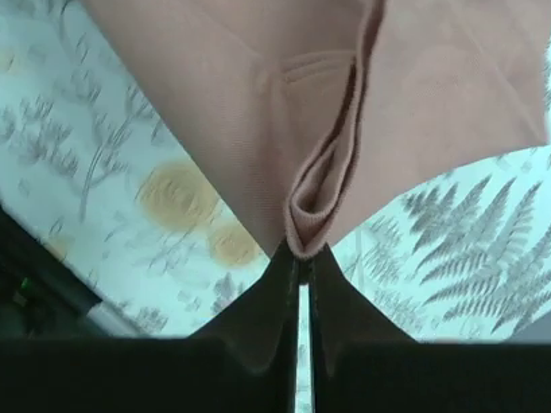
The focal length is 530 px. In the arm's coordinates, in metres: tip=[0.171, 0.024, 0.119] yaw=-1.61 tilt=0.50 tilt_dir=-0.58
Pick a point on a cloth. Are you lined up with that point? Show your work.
Cloth: at (323, 0)
Where the gripper would land: (241, 109)
Offset right in the picture ≈ 0.033 m
Offset up in the picture ≈ 0.050 m
Picture right, in the arm's axes = (cos(yaw), sin(yaw)) = (cos(-1.61), sin(-1.61)) = (-0.039, -0.999)
Picture up, in the arm's axes = (-sin(yaw), cos(yaw)) = (0.999, -0.039)
Move = offset right × picture right + offset up × picture up = 0.033 × (-0.039, -0.999) + 0.050 × (0.999, -0.039) = (0.049, -0.035) m
Target = tip + move = (0.171, 0.024) + (0.049, -0.035) = (0.220, -0.011) m
Length of the move = √(0.049² + (-0.035)²) = 0.060 m
Lined up (within 0.02 m)? 0.060 ≥ 0.02, so no
